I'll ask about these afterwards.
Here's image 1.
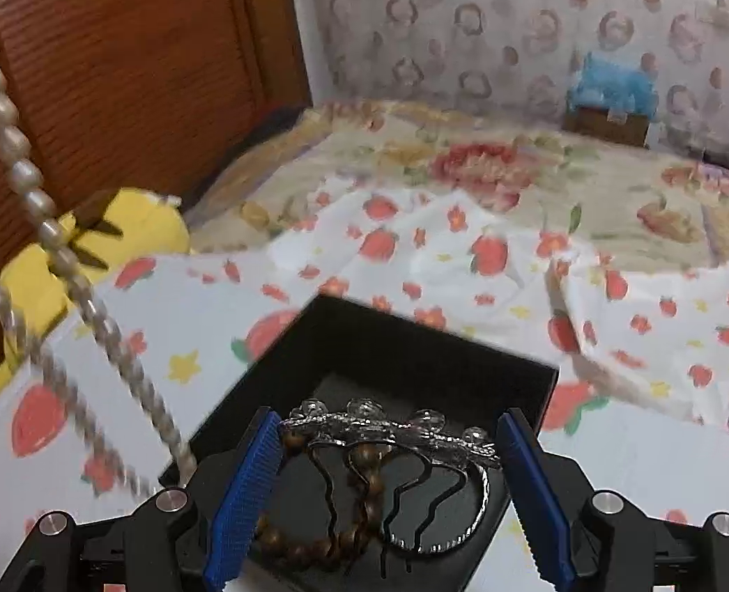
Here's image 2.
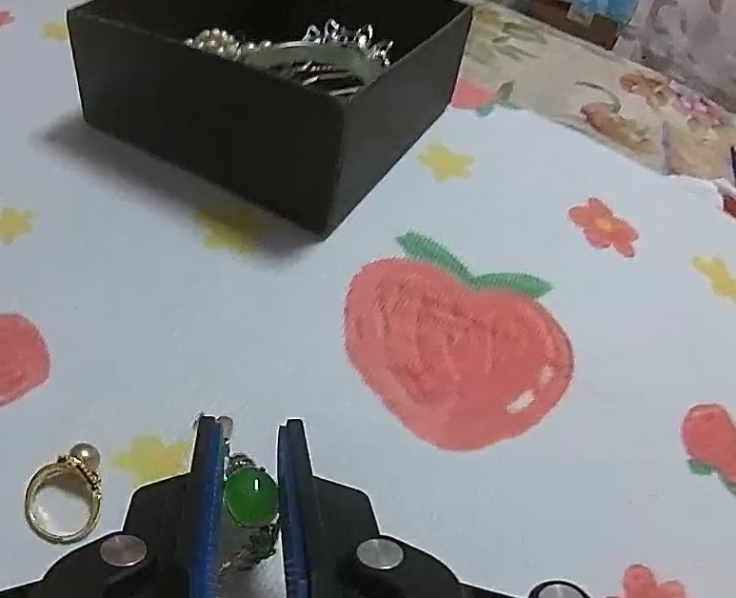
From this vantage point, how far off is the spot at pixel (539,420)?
about 17.3 cm
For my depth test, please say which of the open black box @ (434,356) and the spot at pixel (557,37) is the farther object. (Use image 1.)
the spot at pixel (557,37)
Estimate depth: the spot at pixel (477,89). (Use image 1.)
about 176.0 cm
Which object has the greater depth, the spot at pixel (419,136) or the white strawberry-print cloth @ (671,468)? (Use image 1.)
the spot at pixel (419,136)
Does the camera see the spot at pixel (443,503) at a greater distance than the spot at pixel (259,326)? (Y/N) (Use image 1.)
N
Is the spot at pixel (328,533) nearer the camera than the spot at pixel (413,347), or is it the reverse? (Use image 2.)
the spot at pixel (328,533)
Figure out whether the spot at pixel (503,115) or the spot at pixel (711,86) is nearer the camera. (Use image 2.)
the spot at pixel (503,115)
